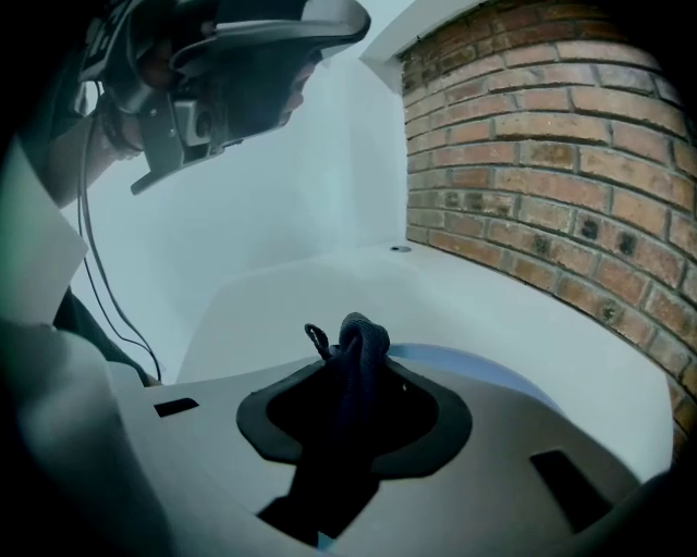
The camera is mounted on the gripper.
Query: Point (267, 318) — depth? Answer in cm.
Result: 23.1 centimeters
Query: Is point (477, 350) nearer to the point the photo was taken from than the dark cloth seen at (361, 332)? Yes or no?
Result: no
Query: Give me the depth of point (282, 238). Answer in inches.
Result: 17.4 inches
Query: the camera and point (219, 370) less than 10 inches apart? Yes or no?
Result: yes
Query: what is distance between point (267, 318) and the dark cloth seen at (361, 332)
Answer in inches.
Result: 7.4 inches
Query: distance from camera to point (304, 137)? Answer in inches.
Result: 14.6 inches
